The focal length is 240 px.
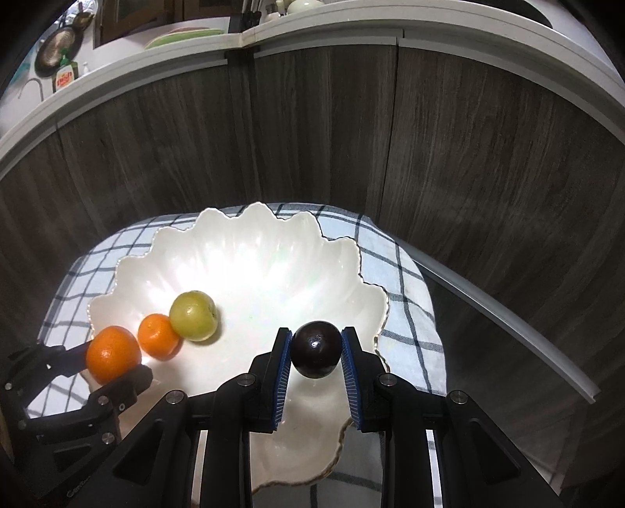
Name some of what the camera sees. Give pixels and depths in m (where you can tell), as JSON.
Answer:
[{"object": "large orange", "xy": [113, 353]}, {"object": "dark plum", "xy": [316, 348], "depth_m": 0.104}]

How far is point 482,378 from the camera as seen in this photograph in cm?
37.4

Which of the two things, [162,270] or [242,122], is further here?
[242,122]

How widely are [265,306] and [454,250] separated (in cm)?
28.2

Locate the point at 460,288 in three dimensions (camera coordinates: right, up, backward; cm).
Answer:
(23.6, -3.3, -34.0)

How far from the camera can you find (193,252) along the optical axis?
0.261m

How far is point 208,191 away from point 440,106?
21.16 inches

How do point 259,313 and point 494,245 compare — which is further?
point 494,245

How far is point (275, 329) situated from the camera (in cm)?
22.5

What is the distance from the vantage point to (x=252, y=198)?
0.658 m

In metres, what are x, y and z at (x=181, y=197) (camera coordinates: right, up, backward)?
(-0.321, 0.171, -0.499)

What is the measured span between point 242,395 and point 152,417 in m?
0.031

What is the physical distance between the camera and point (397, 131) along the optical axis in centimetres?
28.5

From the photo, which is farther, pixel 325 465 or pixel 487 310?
pixel 487 310

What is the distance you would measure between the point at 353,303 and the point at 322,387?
2.87 inches

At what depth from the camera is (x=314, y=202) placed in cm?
51.0

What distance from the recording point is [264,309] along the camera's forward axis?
0.241 metres

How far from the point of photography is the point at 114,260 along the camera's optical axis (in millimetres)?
304
